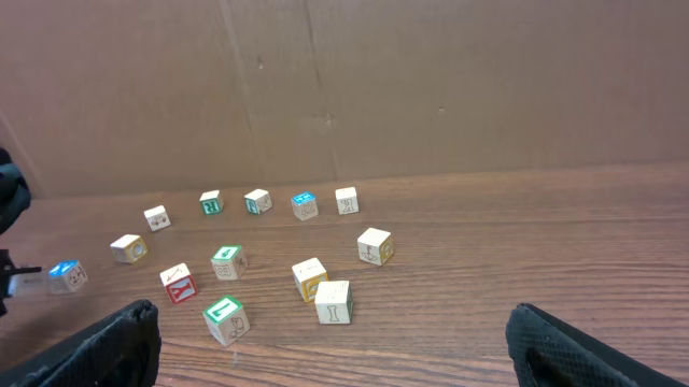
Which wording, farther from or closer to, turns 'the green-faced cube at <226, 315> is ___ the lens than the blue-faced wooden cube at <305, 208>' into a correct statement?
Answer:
closer to
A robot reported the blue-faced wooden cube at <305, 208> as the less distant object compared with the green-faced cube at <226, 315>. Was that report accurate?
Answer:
no
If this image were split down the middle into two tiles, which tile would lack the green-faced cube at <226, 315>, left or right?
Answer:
right
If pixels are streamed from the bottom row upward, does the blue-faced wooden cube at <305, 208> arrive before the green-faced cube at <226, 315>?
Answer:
no
